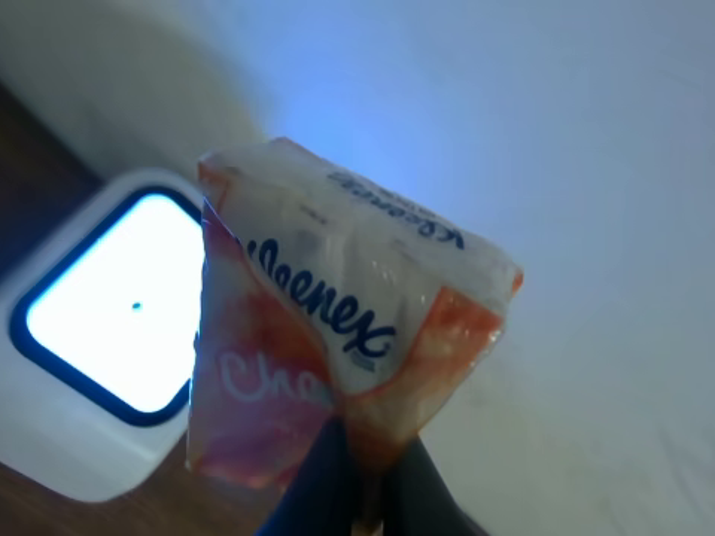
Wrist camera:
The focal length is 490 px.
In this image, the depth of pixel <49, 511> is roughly 9 in.
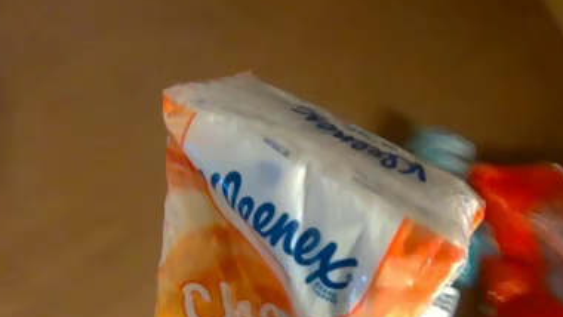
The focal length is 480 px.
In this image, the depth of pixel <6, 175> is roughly 10 in.
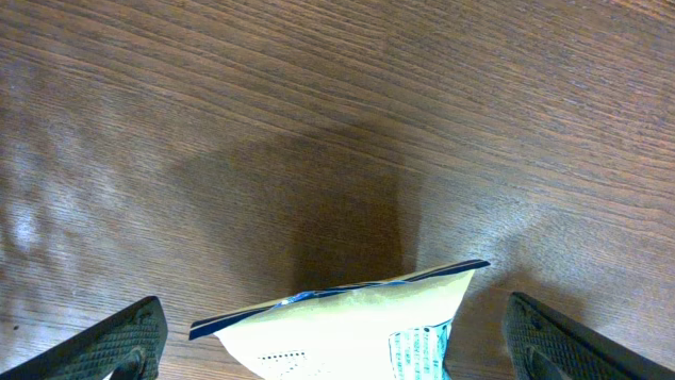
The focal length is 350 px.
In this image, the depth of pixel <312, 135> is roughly 7 in.
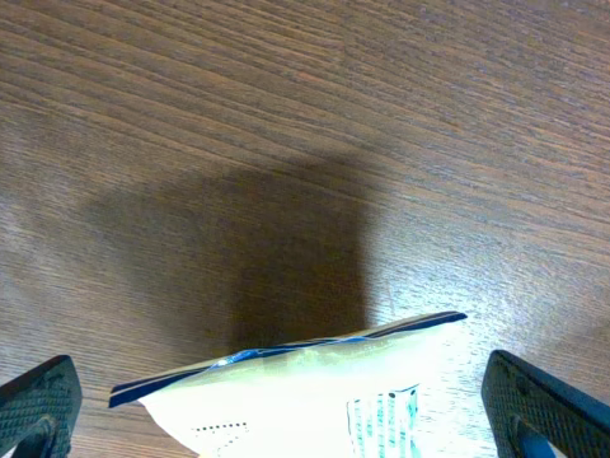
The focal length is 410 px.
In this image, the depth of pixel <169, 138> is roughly 7 in.
